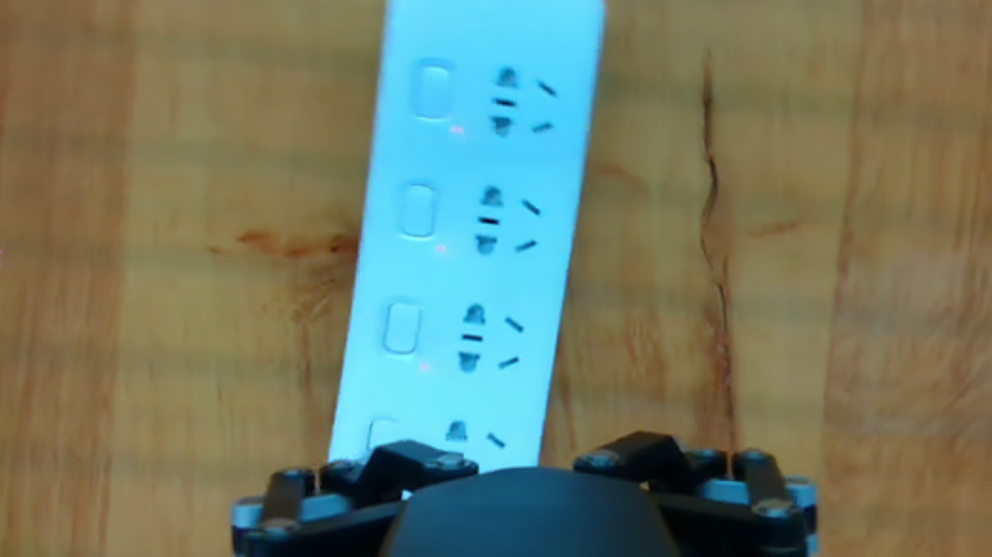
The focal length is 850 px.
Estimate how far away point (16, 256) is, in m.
0.317
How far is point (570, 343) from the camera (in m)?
0.337
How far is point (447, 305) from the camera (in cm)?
30.2
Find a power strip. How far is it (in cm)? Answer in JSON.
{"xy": [493, 17], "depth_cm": 29.8}
